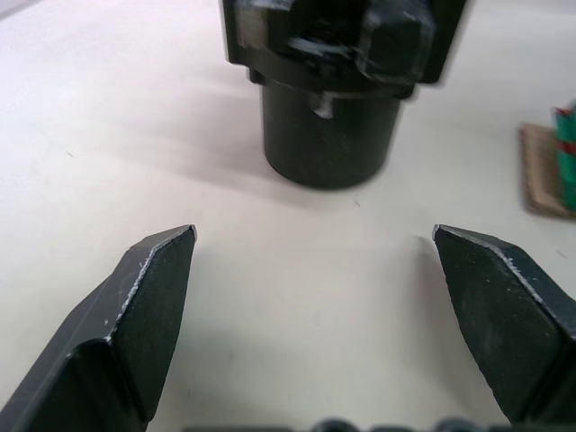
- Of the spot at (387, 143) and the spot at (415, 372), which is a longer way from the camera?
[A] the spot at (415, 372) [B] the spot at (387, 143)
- [B] the spot at (387, 143)
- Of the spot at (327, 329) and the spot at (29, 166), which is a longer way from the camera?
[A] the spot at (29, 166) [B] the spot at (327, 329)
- [A] the spot at (29, 166)
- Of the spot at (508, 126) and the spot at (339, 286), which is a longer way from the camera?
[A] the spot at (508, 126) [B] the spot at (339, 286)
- [A] the spot at (508, 126)
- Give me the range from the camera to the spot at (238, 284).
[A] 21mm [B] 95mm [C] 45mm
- [B] 95mm
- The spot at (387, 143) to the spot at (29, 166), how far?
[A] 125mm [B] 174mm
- [A] 125mm
